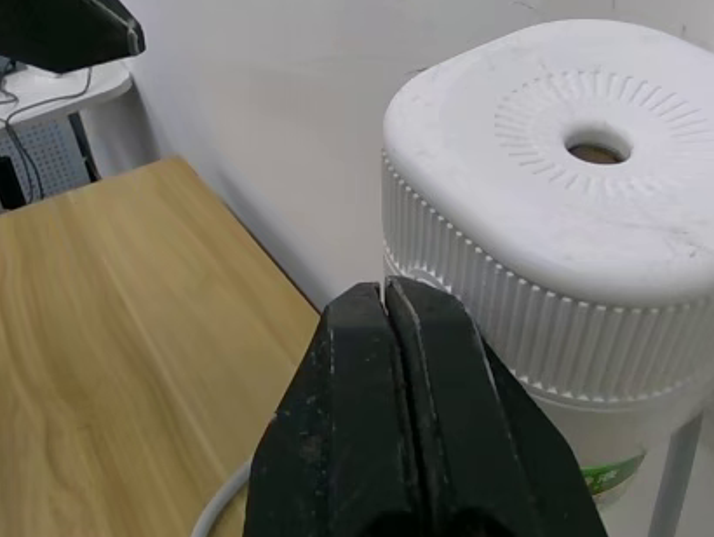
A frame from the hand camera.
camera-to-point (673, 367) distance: 9 cm
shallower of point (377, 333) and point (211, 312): point (377, 333)
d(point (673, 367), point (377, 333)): 4 cm
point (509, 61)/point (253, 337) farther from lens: point (253, 337)
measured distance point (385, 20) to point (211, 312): 22 cm
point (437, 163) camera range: 9 cm
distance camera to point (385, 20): 26 cm
